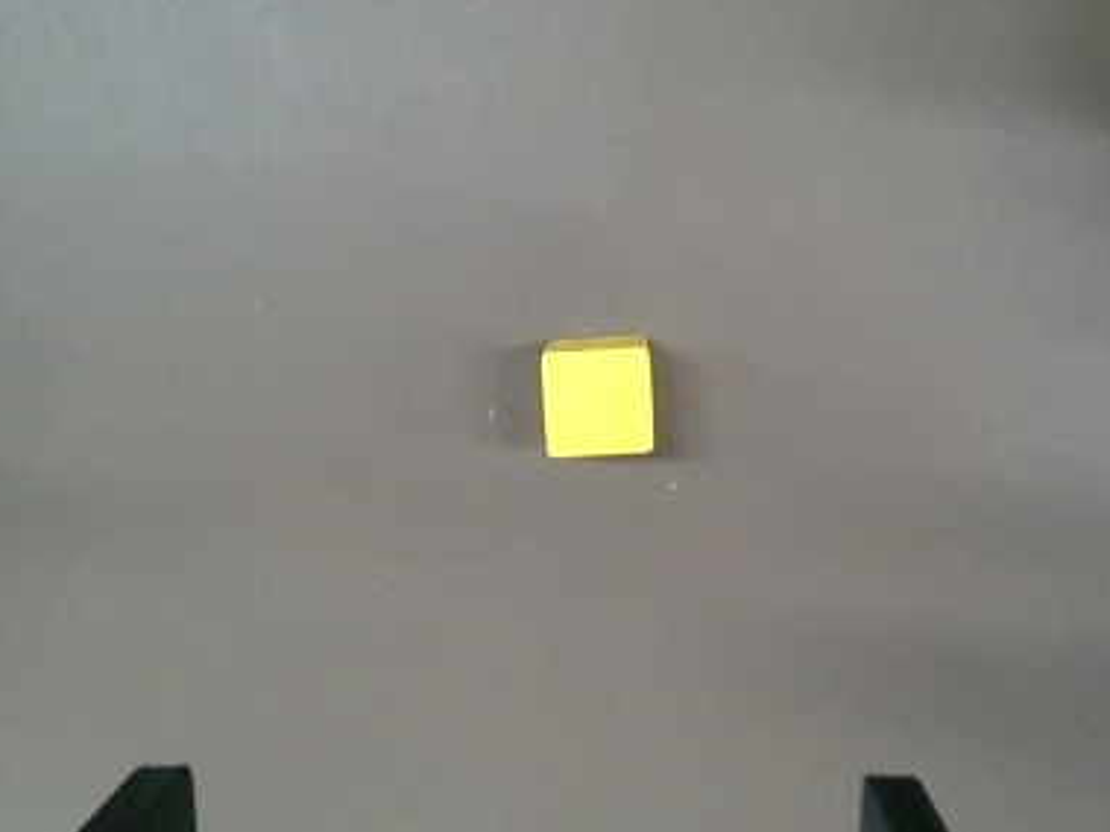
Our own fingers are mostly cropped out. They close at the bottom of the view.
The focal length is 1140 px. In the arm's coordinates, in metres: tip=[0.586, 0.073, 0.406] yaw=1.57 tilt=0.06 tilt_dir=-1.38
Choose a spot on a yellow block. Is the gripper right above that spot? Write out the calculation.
Yellow block: at (598, 402)
Where the gripper would land: (631, 422)
Offset right in the picture ≈ -0.015 m
Offset up in the picture ≈ 0.009 m
Picture right, in the arm's axes = (cos(yaw), sin(yaw)) = (cos(1.57), sin(1.57)) = (0.001, 1.000)
Picture up, in the arm's axes = (-sin(yaw), cos(yaw)) = (-1.000, 0.001)
Move = offset right * picture right + offset up * picture up = -0.015 * (0.001, 1.000) + 0.009 * (-1.000, 0.001) = (-0.009, -0.015) m
New position = tip + move = (0.586, 0.073) + (-0.009, -0.015) = (0.577, 0.058) m
Distance to move = sqrt((-0.009)^2 + (-0.015)^2) = 0.017 m
Lined up (within 0.02 m)? 0.017 < 0.02, so yes
